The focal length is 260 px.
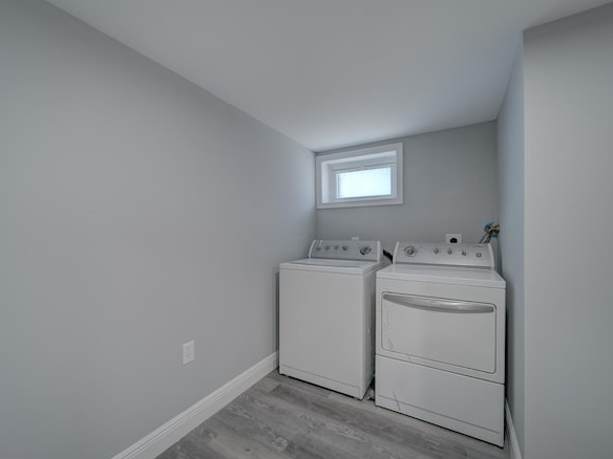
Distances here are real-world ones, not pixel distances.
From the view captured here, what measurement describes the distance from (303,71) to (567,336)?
173 centimetres

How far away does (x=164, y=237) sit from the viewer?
1.37 m

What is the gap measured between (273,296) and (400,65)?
5.92 feet

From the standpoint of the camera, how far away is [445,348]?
1.54 meters

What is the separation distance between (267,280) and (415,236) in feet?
4.48

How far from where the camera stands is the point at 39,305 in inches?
36.7

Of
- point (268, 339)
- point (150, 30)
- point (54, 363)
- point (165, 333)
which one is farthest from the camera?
point (268, 339)

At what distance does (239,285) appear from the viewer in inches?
73.2

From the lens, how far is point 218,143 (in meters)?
1.72

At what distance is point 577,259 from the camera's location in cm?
107

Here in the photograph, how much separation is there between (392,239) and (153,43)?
219cm

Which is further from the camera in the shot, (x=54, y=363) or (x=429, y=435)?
(x=429, y=435)

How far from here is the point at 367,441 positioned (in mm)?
1419

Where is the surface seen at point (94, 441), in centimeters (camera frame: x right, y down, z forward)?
(-90, 91, 106)

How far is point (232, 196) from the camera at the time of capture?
181 cm

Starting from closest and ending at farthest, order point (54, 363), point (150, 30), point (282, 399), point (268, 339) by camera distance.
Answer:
point (54, 363)
point (150, 30)
point (282, 399)
point (268, 339)

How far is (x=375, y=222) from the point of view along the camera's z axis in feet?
8.40

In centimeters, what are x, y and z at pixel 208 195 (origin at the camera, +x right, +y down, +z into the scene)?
(-62, -21, 163)

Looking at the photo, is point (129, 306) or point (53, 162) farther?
point (129, 306)

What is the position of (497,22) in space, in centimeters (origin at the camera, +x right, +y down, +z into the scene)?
(80, -87, 115)

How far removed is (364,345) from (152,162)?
5.65ft

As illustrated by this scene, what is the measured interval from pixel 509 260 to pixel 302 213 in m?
1.66

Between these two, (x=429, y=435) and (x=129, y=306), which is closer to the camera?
(x=129, y=306)
